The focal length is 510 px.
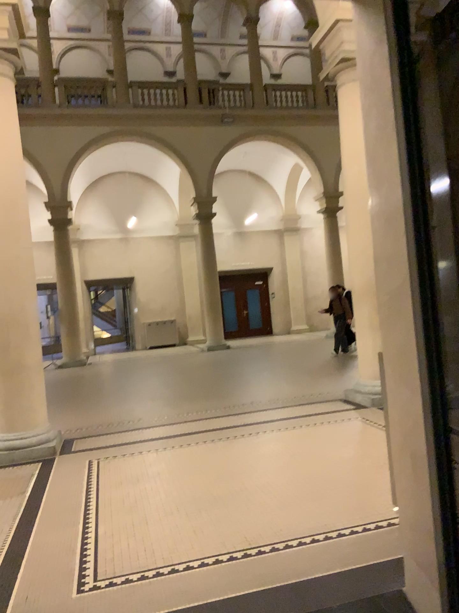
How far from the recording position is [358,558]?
2.59 metres

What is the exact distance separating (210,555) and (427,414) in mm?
1682

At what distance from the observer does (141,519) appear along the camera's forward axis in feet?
10.7

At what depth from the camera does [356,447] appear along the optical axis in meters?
4.34

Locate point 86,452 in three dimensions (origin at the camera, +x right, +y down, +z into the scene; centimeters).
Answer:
(-137, 147, 490)

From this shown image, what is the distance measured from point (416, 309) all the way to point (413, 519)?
1346mm

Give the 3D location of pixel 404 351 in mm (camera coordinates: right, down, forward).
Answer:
(754, 224, 2186)

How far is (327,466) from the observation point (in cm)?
394

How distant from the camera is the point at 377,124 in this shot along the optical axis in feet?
6.78

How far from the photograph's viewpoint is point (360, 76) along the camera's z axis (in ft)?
7.25

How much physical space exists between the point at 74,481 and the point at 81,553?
1282 mm

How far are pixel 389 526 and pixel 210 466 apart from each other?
170cm

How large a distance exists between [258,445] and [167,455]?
838 mm

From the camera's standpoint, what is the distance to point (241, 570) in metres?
2.56

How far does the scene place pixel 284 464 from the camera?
4.08 meters

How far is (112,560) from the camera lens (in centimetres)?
277

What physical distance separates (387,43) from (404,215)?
2.00 feet

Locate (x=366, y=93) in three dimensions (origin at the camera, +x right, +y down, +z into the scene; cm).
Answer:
(58, -87, 216)
